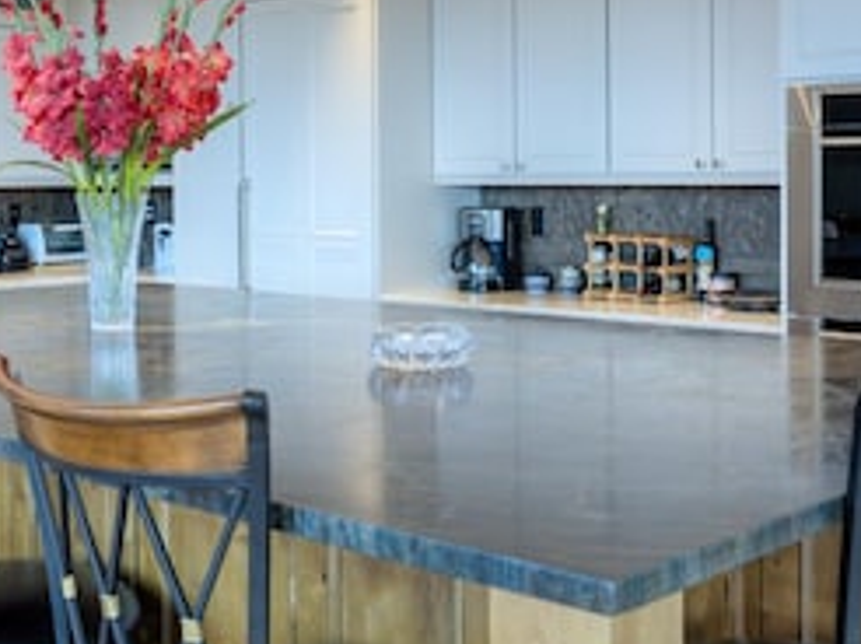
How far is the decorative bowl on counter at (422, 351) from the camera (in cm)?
239.8
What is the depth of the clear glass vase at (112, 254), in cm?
290.2
